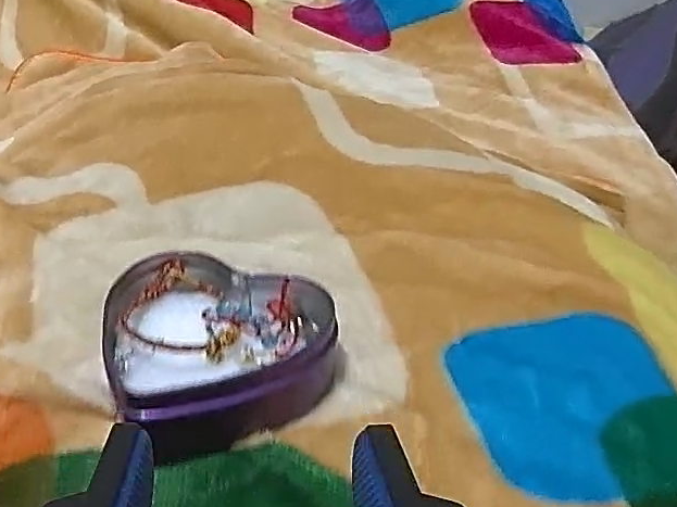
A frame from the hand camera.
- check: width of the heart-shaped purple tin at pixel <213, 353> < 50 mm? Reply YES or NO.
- NO
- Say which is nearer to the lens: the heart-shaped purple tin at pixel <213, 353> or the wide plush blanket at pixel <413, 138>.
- the heart-shaped purple tin
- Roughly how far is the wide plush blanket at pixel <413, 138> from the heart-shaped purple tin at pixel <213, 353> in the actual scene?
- 8.5 in
